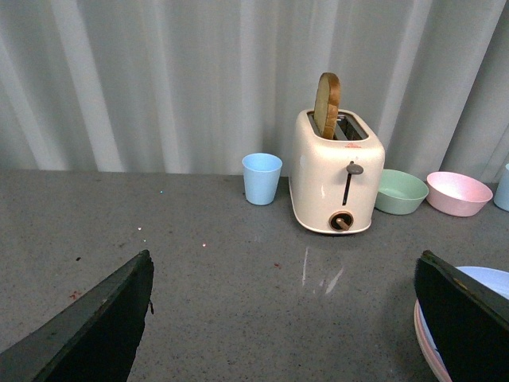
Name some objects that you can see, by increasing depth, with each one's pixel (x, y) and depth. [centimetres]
1. blue plate: [497, 280]; 43.1 cm
2. cream toaster: [334, 183]; 49.1 cm
3. bread slice: [326, 107]; 53.0 cm
4. blue cup: [262, 171]; 58.4 cm
5. gray curtain: [182, 86]; 64.2 cm
6. blue cup: [501, 198]; 64.9 cm
7. green bowl: [399, 192]; 68.5 cm
8. pink bowl: [451, 193]; 68.6 cm

